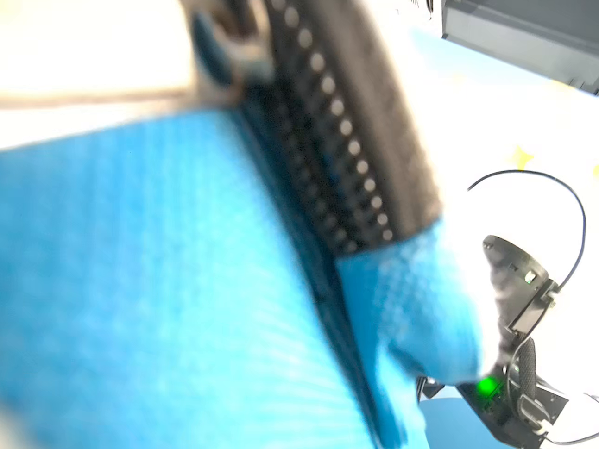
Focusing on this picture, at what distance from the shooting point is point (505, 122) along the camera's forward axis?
0.65 m

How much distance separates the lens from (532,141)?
629 mm

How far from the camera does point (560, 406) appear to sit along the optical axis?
24.4 centimetres

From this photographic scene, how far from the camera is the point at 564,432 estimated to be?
0.816 ft

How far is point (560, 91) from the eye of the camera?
62.1 cm

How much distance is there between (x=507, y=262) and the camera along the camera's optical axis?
23.6 cm

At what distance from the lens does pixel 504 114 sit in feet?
2.12

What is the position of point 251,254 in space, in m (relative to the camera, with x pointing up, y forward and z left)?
(-0.005, 0.054, 0.008)

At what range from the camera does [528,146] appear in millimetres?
630

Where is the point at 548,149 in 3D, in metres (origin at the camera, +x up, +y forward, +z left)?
(0.148, 0.619, -0.527)

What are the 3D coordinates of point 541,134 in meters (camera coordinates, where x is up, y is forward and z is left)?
(0.178, 0.625, -0.514)

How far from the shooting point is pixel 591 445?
0.884 ft
